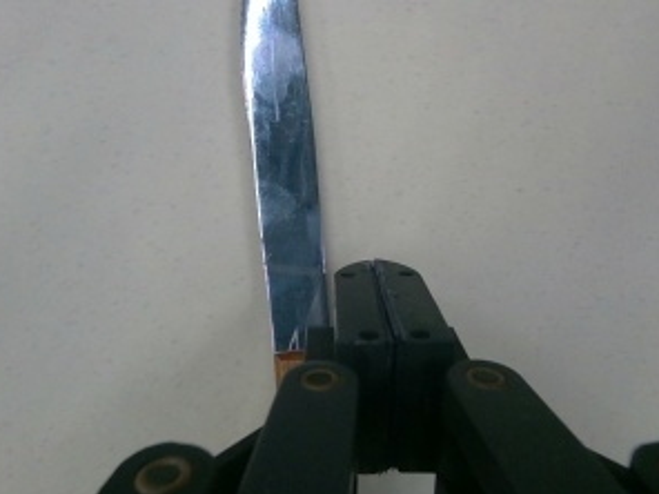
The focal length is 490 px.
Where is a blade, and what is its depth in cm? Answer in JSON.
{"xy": [288, 223], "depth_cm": 12.6}
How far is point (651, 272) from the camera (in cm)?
13.8
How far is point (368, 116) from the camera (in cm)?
13.2
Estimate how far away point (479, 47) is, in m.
0.14
